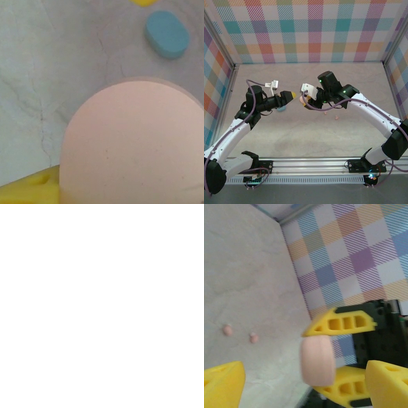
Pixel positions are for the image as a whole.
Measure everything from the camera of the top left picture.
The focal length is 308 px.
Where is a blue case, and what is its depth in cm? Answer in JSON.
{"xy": [166, 33], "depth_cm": 35.8}
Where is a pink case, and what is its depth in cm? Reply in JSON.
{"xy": [141, 170], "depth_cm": 7.1}
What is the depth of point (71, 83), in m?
0.351
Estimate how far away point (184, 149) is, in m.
0.071
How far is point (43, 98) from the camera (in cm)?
34.1
